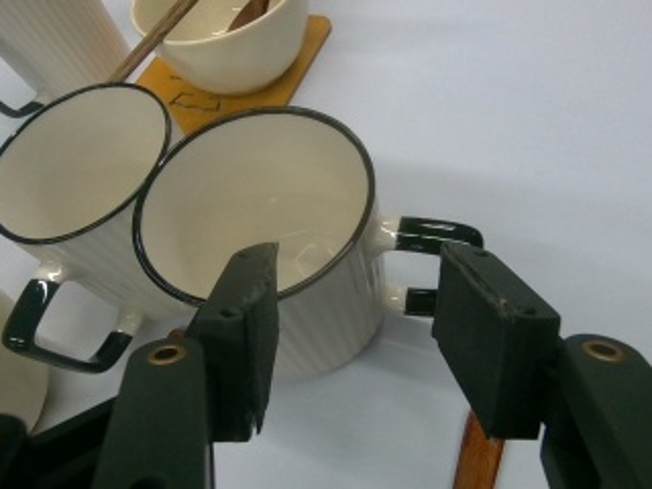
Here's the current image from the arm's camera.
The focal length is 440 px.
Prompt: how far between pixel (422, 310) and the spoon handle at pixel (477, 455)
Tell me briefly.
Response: Taking depth into account, pixel (422, 310) and the spoon handle at pixel (477, 455) are 64 mm apart.

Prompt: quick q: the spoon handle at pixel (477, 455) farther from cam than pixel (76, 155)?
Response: nope

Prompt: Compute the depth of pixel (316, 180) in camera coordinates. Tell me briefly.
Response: Looking through the camera, pixel (316, 180) is about 204 mm away.

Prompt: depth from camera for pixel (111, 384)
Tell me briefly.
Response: Pixel (111, 384) has a depth from the camera of 234 mm.

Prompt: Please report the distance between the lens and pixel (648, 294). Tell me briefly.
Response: From where the picture was taken, pixel (648, 294) is about 209 mm away.

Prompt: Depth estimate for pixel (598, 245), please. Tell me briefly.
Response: Looking through the camera, pixel (598, 245) is about 225 mm away.

